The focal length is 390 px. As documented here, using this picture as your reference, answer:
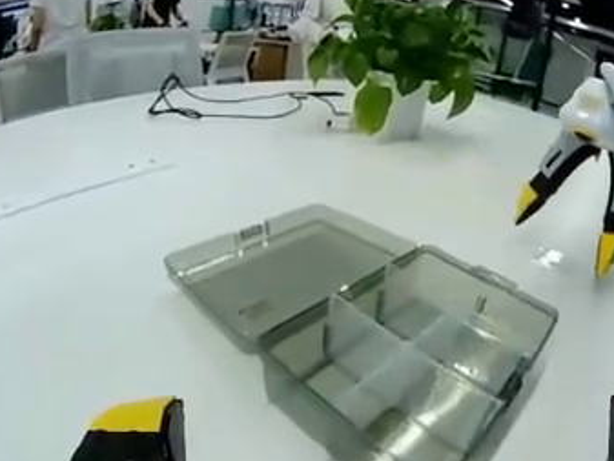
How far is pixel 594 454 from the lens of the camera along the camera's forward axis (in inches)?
6.17

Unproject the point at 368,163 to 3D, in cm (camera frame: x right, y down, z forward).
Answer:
(9.4, -10.5, 58.5)

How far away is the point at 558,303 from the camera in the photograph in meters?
0.295

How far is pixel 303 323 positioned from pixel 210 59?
2.815 meters

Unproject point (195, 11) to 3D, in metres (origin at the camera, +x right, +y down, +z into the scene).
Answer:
(-1.266, -2.208, 3.418)

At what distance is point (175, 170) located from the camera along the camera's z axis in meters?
0.502

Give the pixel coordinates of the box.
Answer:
(412, 365)

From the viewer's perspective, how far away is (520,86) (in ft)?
5.985

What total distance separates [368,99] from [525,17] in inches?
71.88

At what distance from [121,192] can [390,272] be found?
34.6 centimetres

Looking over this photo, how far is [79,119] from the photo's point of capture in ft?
2.439

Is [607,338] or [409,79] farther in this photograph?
[409,79]

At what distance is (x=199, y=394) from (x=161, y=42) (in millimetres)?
1162

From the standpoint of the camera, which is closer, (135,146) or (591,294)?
(591,294)

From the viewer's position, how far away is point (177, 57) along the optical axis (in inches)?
43.29

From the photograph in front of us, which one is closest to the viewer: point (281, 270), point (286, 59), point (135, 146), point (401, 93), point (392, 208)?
point (281, 270)

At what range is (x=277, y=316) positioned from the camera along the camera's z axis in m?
0.233

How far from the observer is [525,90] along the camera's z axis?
5.957 feet
